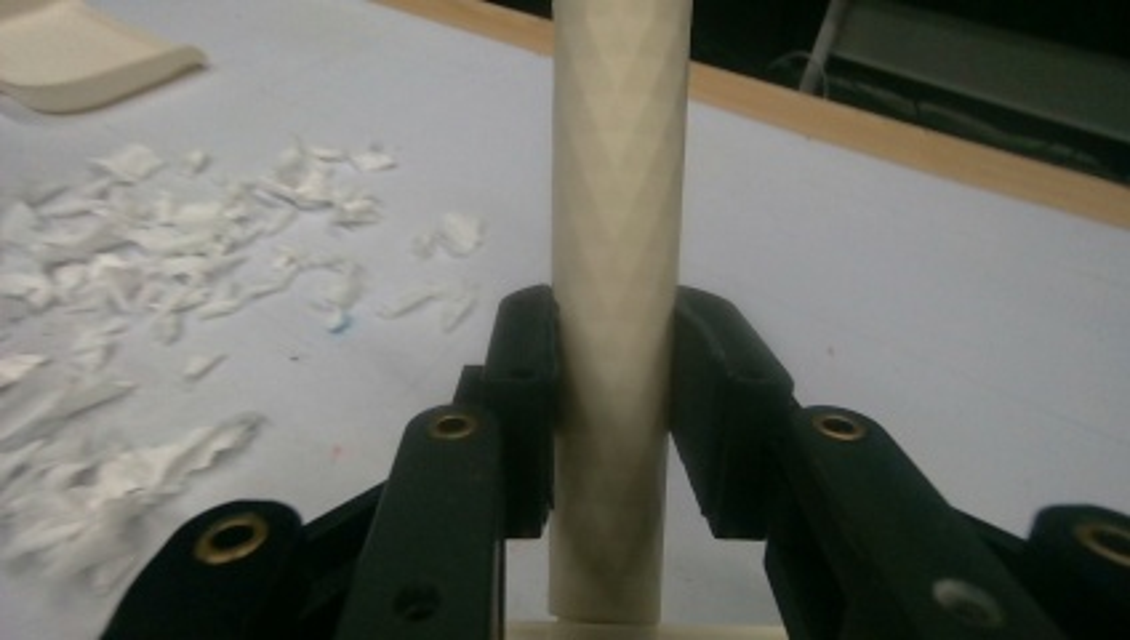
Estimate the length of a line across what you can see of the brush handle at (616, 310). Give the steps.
Actual size ≈ 1.7 cm
Opposite edges: (562, 309), (671, 312)
Apparent size = sqrt((671 - 562)^2 + (312 - 309)^2) = 109 px
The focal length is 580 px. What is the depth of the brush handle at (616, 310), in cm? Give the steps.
Distance = focal length * actual size / apparent size = 580 * 1.7 / 109 = 9.0 cm
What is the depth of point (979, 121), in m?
1.336
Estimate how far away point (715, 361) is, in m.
0.079
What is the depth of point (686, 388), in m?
0.088
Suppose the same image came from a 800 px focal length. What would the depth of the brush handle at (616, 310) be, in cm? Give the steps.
Distance = focal length * actual size / apparent size = 800 * 1.7 / 109 = 12.5 cm
